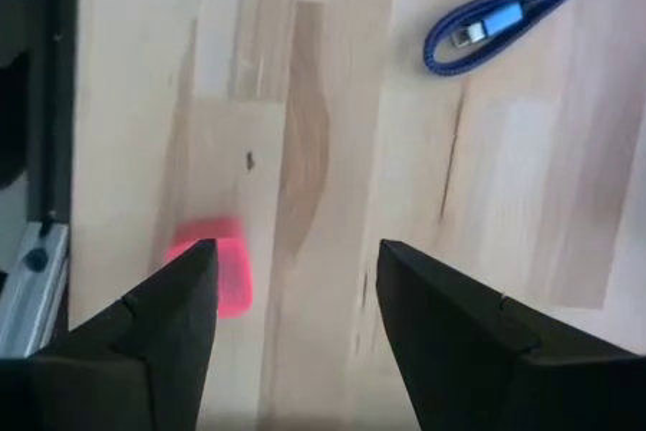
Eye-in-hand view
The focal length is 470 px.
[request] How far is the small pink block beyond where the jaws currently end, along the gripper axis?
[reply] 8.6 centimetres
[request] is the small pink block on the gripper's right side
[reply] no
